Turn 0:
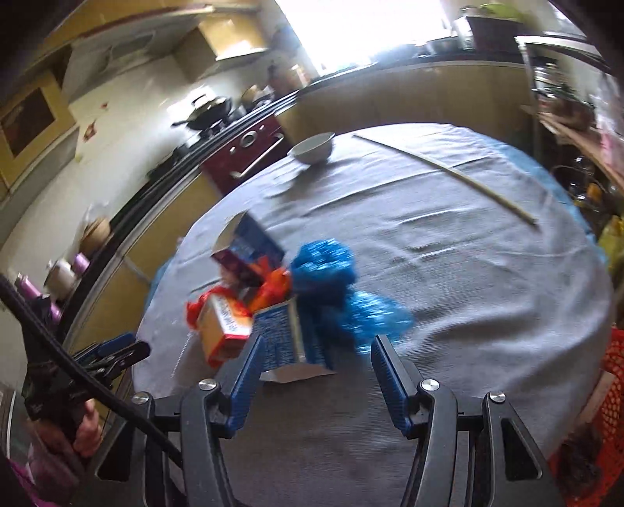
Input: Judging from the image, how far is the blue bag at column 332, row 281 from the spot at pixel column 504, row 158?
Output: 37.8 cm
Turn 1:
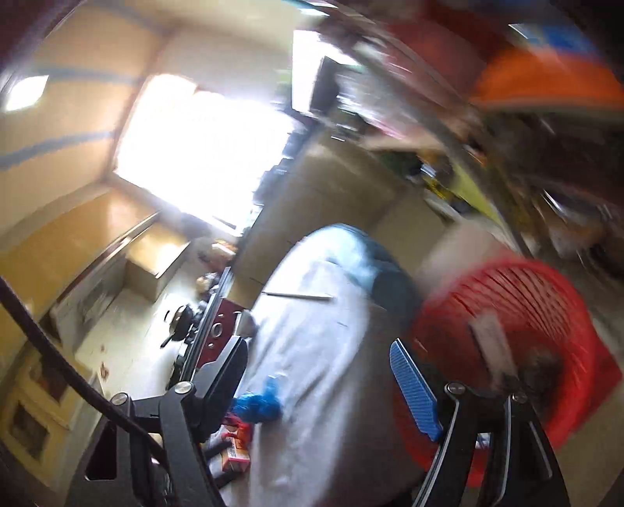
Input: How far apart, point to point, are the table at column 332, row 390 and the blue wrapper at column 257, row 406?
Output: 19.7 cm
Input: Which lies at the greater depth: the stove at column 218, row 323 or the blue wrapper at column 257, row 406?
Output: The stove
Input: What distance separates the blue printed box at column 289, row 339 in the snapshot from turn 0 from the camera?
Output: 20.2 cm
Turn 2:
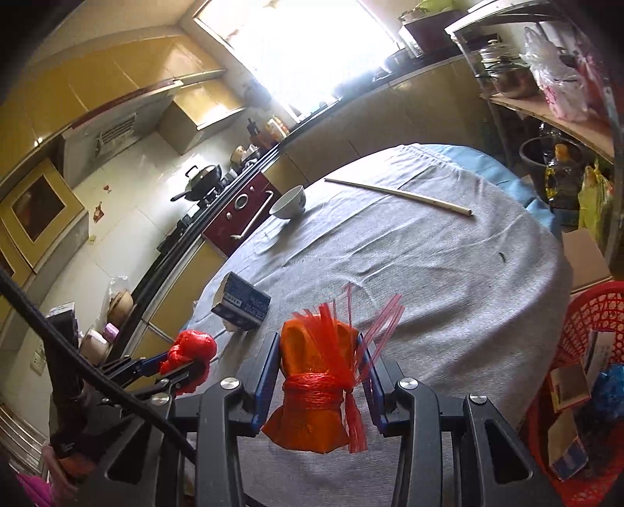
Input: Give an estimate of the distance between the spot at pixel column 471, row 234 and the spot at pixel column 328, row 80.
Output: 203.0 cm
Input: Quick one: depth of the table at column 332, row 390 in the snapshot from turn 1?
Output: 27.2 cm
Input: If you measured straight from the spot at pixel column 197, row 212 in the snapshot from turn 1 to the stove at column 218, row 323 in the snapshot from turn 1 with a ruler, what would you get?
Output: 136.4 cm
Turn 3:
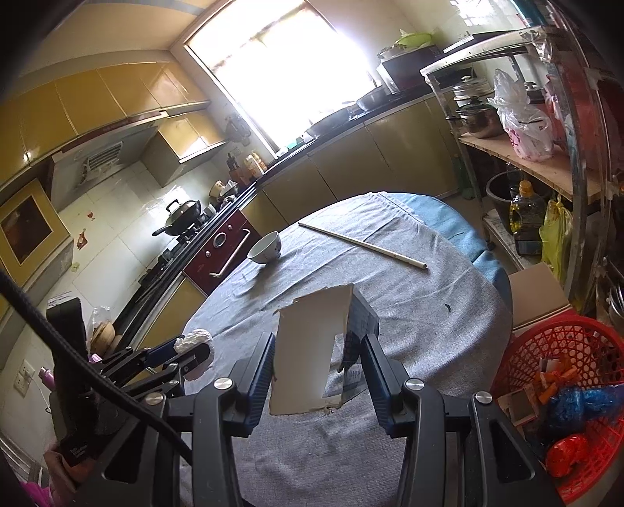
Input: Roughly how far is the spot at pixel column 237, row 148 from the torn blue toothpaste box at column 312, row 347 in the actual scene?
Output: 230.8 cm
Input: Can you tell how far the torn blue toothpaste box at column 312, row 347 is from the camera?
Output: 10.4 cm
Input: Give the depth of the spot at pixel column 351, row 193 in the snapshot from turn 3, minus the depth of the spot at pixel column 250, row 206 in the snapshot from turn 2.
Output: 38.7 cm
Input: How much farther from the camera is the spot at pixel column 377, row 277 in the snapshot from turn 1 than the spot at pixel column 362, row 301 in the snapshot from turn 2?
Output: 4.4 cm
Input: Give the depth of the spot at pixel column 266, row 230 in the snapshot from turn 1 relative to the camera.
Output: 166.6 cm
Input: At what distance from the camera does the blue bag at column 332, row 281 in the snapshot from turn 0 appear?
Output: 21.4 cm
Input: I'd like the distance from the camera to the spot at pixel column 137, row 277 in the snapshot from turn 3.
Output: 116.9 cm
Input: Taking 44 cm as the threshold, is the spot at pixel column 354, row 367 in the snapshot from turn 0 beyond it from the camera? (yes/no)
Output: No
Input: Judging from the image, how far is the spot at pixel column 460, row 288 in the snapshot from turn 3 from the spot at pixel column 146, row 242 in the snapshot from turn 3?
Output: 165.9 cm
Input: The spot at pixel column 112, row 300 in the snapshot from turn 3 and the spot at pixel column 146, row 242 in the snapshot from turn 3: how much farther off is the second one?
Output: 29.5 cm
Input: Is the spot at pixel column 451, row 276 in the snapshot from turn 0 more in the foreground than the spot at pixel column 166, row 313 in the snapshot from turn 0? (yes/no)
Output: Yes
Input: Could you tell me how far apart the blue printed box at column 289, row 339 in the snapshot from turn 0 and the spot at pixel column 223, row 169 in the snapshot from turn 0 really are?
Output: 83.3 cm
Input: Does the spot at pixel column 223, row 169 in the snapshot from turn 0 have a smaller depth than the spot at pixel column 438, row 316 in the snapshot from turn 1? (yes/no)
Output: No
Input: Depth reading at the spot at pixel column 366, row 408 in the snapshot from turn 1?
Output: 23.5 cm
